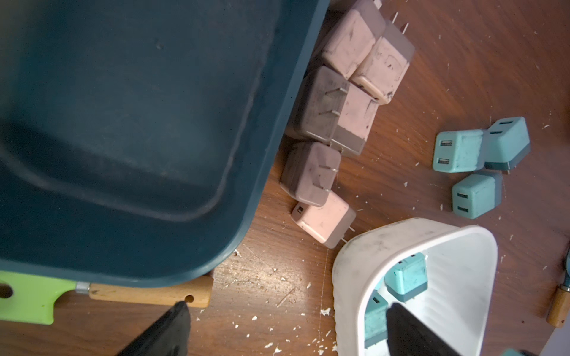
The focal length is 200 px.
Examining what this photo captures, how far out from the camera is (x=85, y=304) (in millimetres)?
153

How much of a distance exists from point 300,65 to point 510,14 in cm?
29.6

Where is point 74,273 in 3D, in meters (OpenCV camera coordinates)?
(-0.097, 0.038, 0.092)

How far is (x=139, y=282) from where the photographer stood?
0.101 meters

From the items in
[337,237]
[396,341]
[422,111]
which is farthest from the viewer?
[422,111]

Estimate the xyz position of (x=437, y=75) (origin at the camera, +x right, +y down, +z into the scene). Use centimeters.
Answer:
(16.0, -10.8, 21.0)

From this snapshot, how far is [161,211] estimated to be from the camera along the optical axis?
153 millimetres

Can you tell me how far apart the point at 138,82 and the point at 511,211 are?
0.502m

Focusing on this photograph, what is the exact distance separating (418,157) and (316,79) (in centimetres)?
16.9

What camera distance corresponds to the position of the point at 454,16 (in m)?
0.201

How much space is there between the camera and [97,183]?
137mm

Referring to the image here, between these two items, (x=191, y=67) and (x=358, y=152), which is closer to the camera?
(x=191, y=67)

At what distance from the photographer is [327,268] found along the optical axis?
221 millimetres

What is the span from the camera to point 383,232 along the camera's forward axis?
7.99 inches

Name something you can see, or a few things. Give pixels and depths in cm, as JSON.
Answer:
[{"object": "dark teal box", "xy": [123, 123], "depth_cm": 13.5}]

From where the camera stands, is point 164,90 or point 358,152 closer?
point 164,90

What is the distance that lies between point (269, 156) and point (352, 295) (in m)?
0.138

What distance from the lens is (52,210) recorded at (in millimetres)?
119
